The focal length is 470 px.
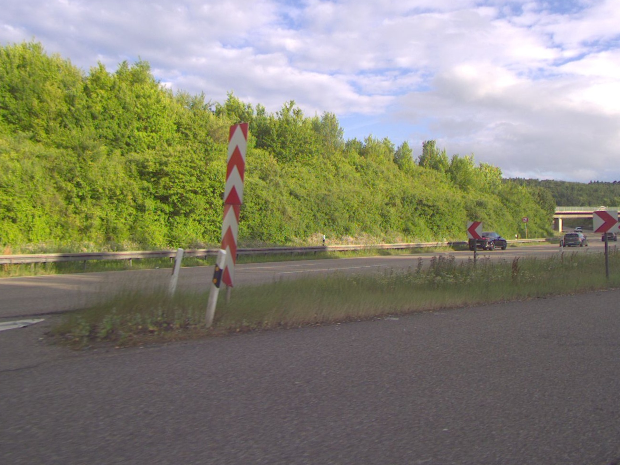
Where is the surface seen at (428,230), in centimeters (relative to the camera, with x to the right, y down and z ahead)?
(1238, -24, 4991)

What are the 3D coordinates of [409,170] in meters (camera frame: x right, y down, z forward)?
(14.37, -8.62, 68.31)

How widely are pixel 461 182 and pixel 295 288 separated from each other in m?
70.9

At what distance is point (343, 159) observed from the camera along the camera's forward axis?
5133cm

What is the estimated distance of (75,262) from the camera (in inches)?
778

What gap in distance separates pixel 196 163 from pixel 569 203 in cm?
2187

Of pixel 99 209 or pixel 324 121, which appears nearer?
pixel 99 209

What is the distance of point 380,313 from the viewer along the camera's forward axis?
7179 mm

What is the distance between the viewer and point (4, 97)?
30.5 meters

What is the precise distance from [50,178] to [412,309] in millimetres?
23376

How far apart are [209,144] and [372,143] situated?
3523 cm

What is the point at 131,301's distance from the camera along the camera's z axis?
6191 millimetres

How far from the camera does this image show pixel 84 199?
24797 millimetres

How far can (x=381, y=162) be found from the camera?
60.8m

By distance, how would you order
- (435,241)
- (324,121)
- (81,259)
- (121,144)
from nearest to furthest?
(81,259), (121,144), (435,241), (324,121)

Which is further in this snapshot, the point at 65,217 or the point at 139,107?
the point at 139,107

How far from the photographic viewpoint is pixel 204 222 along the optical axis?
29296 mm

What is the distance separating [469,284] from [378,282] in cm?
193

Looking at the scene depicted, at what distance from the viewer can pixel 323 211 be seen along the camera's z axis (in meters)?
37.5

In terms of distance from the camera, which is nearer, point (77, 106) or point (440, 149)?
point (77, 106)

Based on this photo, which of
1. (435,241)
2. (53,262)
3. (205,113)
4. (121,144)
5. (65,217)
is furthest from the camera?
(205,113)

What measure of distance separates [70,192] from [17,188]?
2677 mm

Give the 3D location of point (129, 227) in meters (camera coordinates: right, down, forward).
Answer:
(-10.40, -0.24, 26.46)
